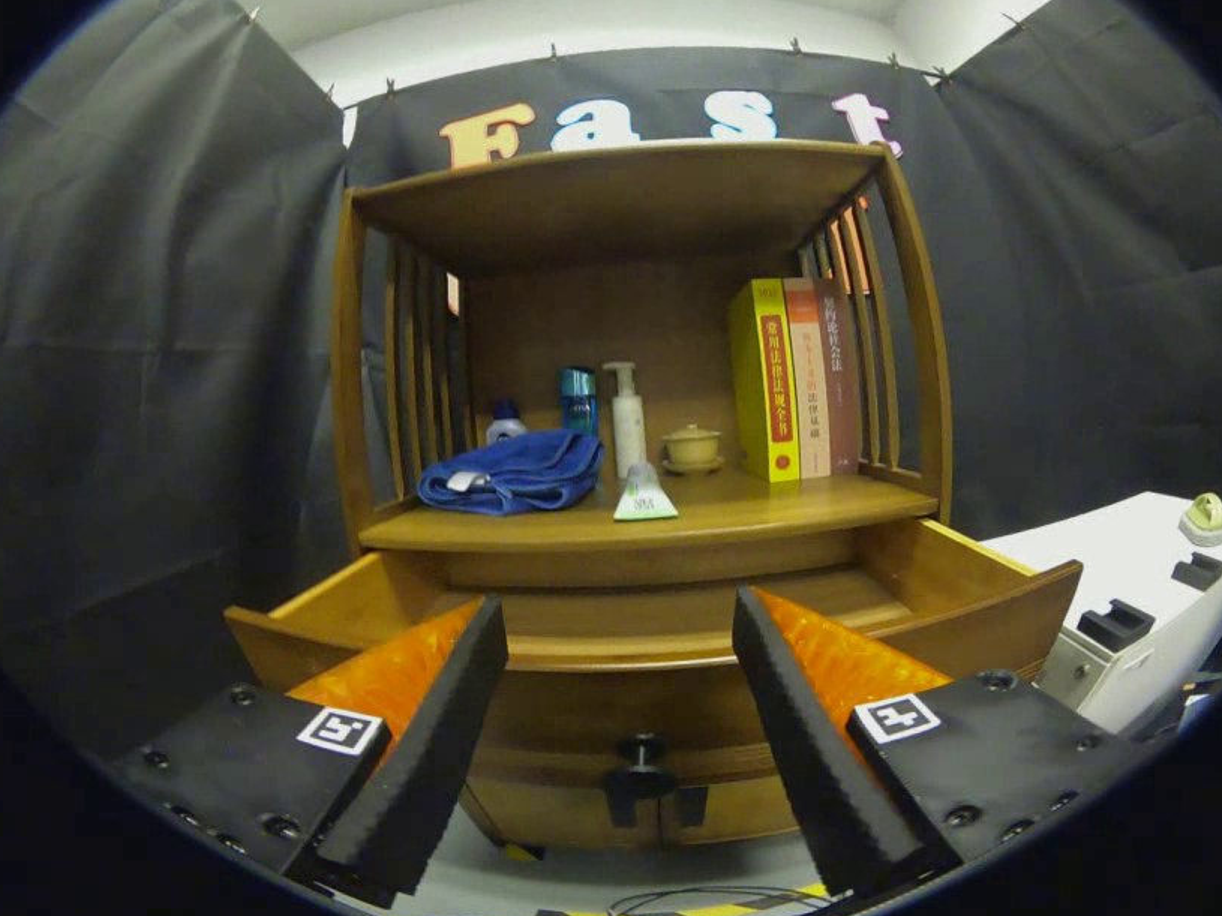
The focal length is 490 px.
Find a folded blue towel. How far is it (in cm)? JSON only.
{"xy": [516, 471], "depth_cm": 51.0}
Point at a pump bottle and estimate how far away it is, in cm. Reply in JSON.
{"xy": [625, 416], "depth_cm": 69.3}
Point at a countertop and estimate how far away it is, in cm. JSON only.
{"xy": [751, 499], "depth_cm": 49.9}
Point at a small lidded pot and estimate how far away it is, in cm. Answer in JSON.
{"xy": [691, 447], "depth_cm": 66.9}
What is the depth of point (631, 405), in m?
0.69
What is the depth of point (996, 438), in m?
0.99
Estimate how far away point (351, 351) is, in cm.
42.3
